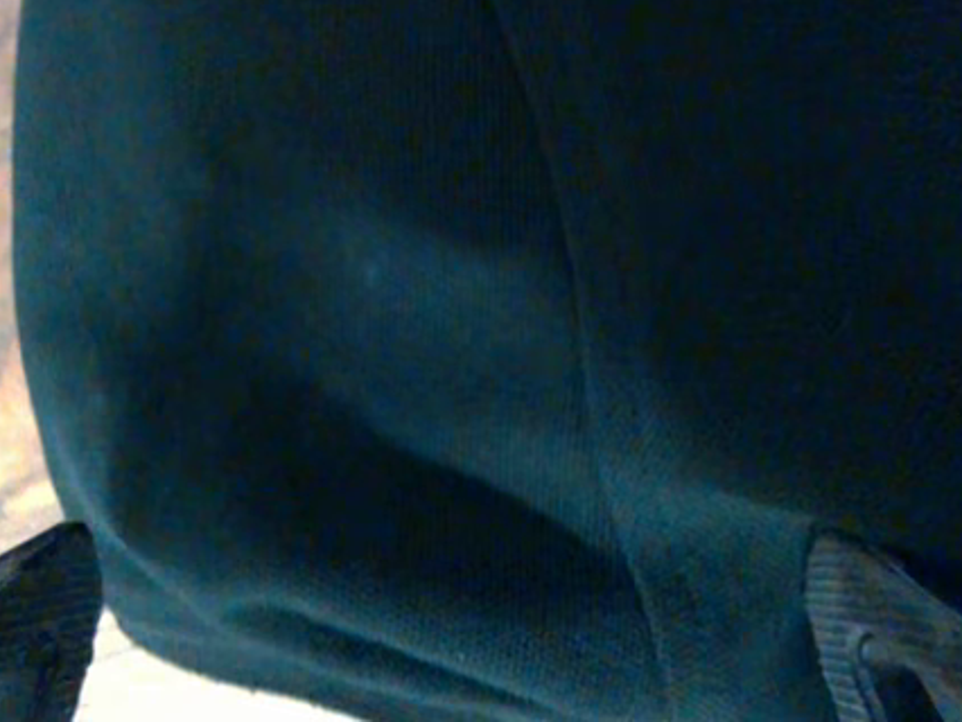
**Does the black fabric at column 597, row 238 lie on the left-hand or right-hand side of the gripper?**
right

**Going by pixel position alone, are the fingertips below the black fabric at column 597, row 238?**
yes

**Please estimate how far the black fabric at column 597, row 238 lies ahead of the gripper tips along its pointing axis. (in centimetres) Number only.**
1.6

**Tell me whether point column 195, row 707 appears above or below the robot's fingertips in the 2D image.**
below

